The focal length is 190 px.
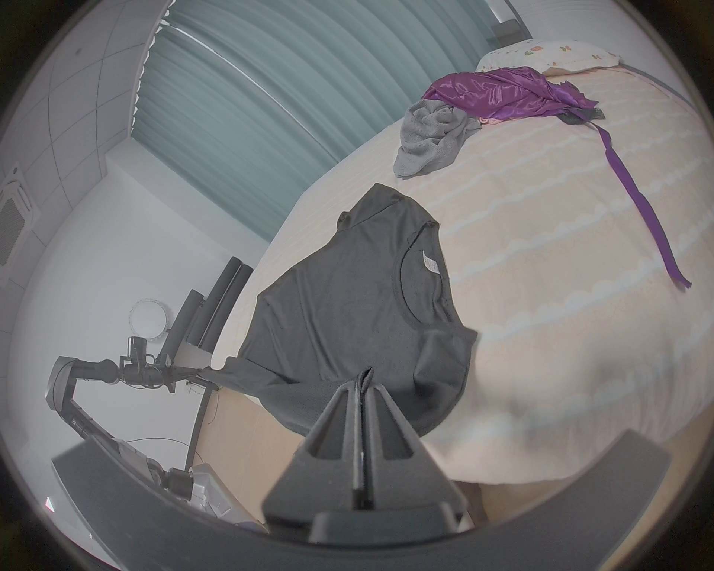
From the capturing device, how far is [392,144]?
2.186ft

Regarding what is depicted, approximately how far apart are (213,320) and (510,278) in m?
2.49

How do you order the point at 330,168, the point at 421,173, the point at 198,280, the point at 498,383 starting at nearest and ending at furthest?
the point at 498,383 < the point at 421,173 < the point at 330,168 < the point at 198,280

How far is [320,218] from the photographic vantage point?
0.68m

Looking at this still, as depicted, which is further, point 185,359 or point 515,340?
point 185,359

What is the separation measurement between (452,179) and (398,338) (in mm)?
290

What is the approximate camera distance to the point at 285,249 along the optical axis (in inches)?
31.50

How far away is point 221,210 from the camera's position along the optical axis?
215.5 centimetres

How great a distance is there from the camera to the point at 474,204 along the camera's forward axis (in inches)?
9.23

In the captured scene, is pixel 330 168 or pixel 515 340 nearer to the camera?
pixel 515 340

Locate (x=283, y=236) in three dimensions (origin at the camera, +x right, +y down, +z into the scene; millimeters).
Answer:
(-406, -270, 1008)

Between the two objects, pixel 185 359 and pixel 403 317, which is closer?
pixel 403 317

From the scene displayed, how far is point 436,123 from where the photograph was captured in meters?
0.30

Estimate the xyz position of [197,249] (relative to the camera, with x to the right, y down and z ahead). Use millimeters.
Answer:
(-1942, -442, 1914)

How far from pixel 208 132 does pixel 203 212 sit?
1003 millimetres

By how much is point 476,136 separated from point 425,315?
424 millimetres

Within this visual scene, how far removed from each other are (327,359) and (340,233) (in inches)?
11.64

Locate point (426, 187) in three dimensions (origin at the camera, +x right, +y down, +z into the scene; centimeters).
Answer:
(13.5, -18.7, 33.3)

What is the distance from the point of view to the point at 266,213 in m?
2.20

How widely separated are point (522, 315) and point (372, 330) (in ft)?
0.55

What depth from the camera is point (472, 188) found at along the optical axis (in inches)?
9.88

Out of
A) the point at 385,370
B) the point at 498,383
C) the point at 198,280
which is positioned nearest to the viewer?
the point at 498,383

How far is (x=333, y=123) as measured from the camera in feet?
4.12
